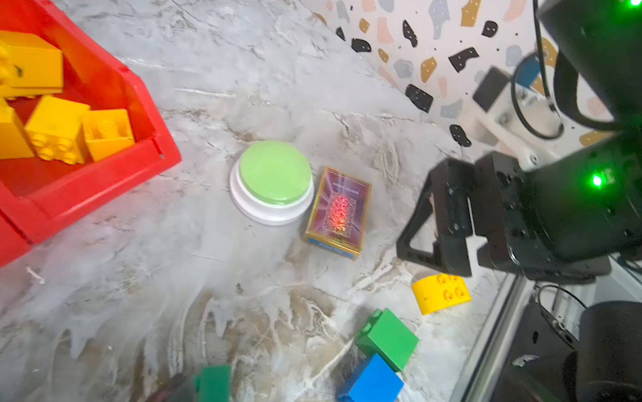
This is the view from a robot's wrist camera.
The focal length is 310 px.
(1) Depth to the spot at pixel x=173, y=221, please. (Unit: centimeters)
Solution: 29.5 centimeters
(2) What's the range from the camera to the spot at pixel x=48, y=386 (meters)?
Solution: 0.214 meters
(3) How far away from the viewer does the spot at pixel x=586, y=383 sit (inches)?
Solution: 8.1 inches
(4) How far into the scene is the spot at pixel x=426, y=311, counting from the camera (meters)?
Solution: 0.308 meters
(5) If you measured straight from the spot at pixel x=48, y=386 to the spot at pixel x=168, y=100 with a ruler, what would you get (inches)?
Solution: 10.5 inches
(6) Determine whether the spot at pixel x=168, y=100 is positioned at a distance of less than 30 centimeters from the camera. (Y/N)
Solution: N
